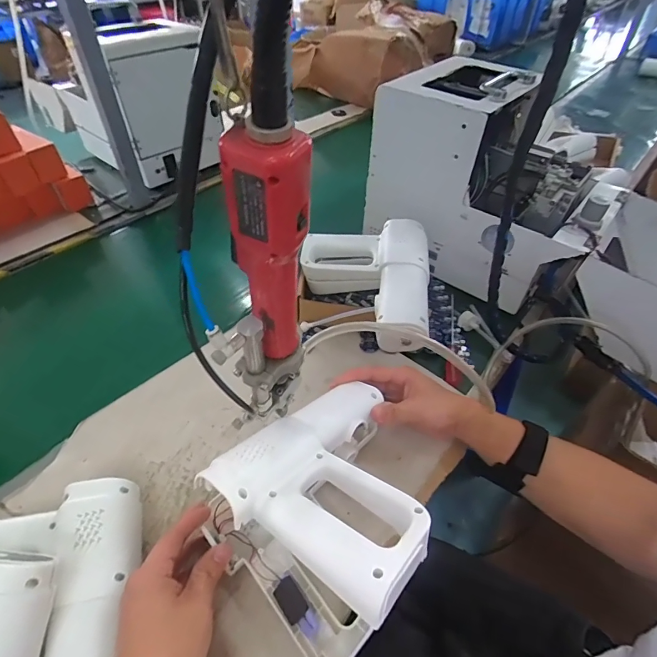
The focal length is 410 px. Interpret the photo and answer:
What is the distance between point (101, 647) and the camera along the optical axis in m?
0.311

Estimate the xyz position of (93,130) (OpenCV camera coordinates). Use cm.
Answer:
(-54.6, -45.8, 94.2)

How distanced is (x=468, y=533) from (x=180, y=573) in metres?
0.981

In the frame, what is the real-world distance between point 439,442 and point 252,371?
27.8cm

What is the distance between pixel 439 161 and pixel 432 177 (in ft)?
0.088

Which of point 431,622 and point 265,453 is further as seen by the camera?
point 431,622

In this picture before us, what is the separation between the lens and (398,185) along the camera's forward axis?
645 mm

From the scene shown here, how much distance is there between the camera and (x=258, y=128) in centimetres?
17.7

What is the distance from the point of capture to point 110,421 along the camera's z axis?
1.654 feet

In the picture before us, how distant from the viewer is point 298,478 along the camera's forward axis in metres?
0.344

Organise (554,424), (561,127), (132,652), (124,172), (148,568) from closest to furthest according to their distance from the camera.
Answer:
(132,652)
(148,568)
(124,172)
(561,127)
(554,424)

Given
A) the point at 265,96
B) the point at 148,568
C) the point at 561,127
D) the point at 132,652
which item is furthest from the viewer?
the point at 561,127

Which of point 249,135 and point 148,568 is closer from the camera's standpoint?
point 249,135

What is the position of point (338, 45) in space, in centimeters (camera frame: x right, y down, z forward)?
(3.0, -87.3, 125.5)

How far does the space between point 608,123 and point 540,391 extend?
101.5 cm

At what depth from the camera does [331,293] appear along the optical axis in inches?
24.51

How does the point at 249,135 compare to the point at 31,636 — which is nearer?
the point at 249,135

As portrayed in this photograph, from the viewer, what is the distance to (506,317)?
655 mm

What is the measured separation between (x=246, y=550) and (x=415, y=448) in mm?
210

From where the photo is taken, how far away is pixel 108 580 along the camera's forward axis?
1.108 feet

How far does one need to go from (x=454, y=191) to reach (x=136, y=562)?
1.937 ft

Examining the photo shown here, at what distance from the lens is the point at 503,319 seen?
2.161ft

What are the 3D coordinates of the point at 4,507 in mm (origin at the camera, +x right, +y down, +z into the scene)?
(-335, 185, 420)
